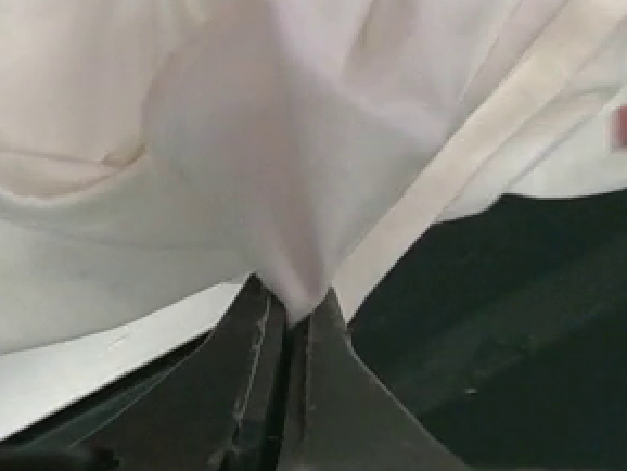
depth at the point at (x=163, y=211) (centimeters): 18.9
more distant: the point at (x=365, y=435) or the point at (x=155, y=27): point at (x=155, y=27)
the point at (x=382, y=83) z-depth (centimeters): 14.7
